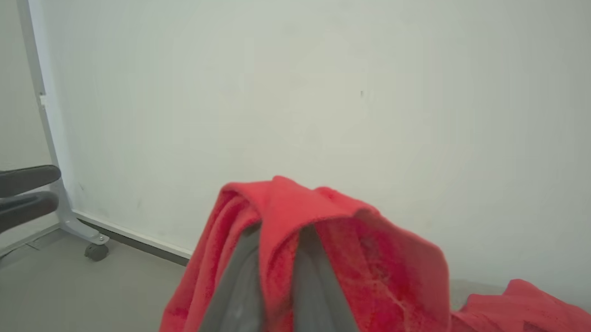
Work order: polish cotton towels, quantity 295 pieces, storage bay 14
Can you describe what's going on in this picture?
A gripper at the bottom of the view has a red cloth draped over it, with more red fabric at the lower right. Behind it is a large, pale, mostly blank upright surface. On the left are a grey floor, a dark wheel at the base of a frame, and part of a dark object that looks like a chair's armrest.
Please tell me the depth of the spot at (x=535, y=191) as seen from the camera. Tell me briefly.
50.5 centimeters from the camera.
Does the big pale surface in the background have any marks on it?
Yes, it is mostly plain but has a few small dark marks and faint scuffs.
Of the spot at (x=57, y=100) and the spot at (x=559, y=153), which has the smaller depth? Tell me briefly.
The spot at (x=559, y=153), by the look of it.
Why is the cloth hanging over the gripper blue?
It isn't blue; it's red.
What depth would a depth sensor at the camera report for the spot at (x=454, y=81)? Tell me briefly.
Estimated at 50.4 centimeters.
Please tell me the depth of the castor at (x=95, y=250) as seen from the camera. Tell me briefly.
84.8 centimeters, roughly.
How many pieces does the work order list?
The work order lists 295 pieces.
